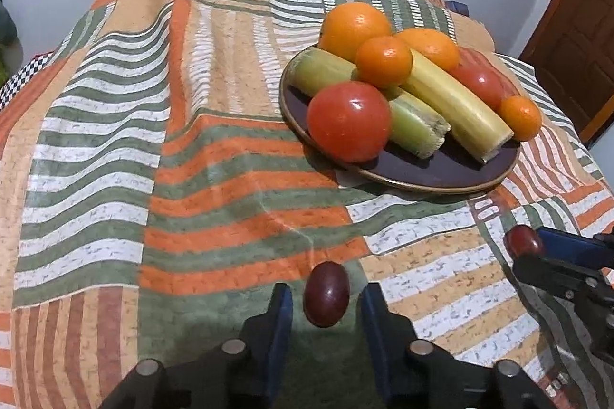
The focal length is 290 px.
1. Which one is more in the foreground, the dark round plate located at (451, 172) or the striped patchwork cloth located at (134, 202)?
striped patchwork cloth
2. Does the red tomato-like fruit located at (348, 116) fit in 97 mm of space side to side?
yes
3. How far away from the viewer does the red tomato-like fruit located at (348, 116) sit in millimetres?
137
